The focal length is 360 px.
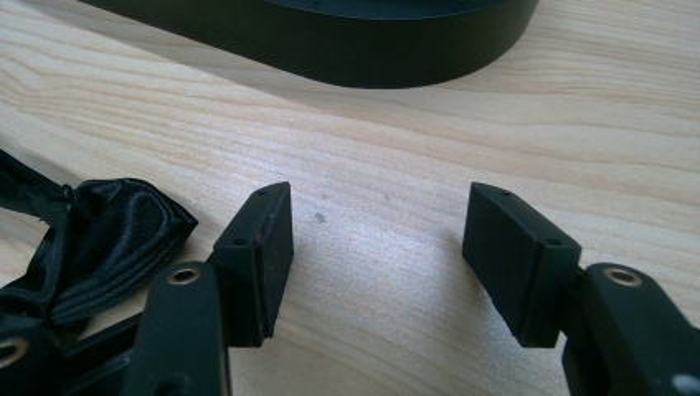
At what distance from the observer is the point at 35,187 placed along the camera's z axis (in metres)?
0.099

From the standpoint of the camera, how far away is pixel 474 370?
9.4cm

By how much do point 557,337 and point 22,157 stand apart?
173mm

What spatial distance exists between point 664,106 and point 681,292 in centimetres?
7.7

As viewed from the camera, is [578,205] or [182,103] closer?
[578,205]

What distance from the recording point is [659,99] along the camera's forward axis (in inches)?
5.54

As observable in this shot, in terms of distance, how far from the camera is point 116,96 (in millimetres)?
142

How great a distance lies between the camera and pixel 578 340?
0.063m

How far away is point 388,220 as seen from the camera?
0.378 feet

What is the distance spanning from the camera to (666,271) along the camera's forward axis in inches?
4.21

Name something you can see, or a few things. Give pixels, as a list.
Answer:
- bow tie [89, 240]

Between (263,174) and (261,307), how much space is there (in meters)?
0.063

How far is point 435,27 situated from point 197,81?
9.4 centimetres

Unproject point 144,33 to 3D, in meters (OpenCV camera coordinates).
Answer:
(-0.092, -0.074, 0.160)

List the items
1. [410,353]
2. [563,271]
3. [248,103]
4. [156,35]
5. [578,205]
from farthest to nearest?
[156,35] → [248,103] → [578,205] → [410,353] → [563,271]

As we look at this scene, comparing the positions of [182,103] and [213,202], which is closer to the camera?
[213,202]

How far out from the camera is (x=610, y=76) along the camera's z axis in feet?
0.482

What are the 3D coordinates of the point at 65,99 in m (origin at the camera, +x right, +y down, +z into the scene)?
(-0.112, -0.039, 0.141)
